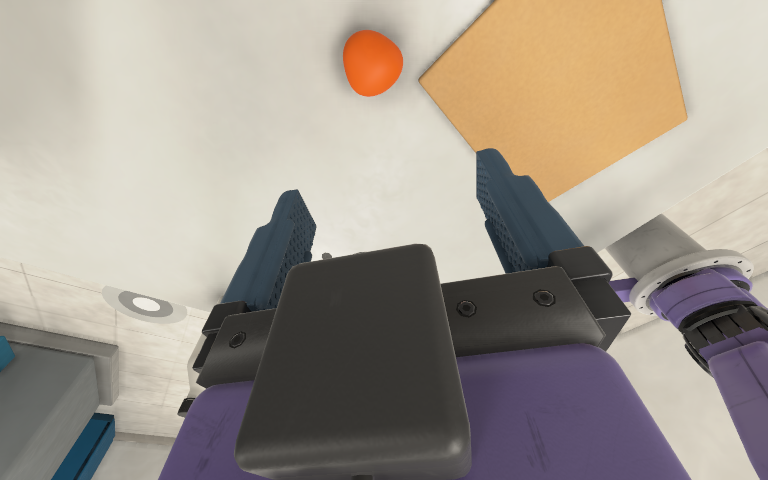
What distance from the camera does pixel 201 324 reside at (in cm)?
234.9

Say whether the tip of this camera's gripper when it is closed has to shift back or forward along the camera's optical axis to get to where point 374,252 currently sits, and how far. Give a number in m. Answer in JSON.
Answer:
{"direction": "back", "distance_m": 0.099}

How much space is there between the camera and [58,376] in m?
2.238

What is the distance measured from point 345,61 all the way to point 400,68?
0.056 m

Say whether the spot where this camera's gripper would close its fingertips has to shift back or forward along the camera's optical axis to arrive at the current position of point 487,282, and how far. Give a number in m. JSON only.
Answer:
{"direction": "back", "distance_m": 0.084}

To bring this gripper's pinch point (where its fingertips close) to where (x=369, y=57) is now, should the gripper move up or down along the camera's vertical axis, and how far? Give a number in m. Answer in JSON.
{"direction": "up", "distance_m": 0.147}

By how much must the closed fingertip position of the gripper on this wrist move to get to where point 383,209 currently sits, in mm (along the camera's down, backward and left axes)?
(-23, -299, 3)

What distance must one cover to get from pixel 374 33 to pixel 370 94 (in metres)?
0.053

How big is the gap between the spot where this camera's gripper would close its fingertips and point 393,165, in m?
0.260

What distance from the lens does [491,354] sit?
0.060 m

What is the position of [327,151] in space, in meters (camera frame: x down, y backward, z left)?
(-0.122, -0.386, 0.078)

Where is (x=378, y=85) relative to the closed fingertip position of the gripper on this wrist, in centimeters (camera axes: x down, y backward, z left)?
(-13.0, -12.8, 0.8)

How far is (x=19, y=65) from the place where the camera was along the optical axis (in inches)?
12.24

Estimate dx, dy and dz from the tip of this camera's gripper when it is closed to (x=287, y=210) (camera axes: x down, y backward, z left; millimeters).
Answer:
(12, 17, 50)

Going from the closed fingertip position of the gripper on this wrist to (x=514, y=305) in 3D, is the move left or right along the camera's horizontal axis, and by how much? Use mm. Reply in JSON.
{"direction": "right", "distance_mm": 28}

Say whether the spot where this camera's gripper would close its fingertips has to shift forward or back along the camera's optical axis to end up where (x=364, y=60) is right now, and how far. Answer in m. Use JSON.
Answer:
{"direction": "forward", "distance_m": 0.112}

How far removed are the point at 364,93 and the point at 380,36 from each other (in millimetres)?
52

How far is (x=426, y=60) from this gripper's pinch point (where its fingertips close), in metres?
0.241

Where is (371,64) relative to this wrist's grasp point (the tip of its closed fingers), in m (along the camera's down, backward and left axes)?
(-0.141, -0.112, 0.014)

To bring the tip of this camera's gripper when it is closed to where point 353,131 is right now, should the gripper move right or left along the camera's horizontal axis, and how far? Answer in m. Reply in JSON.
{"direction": "left", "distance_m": 0.043}
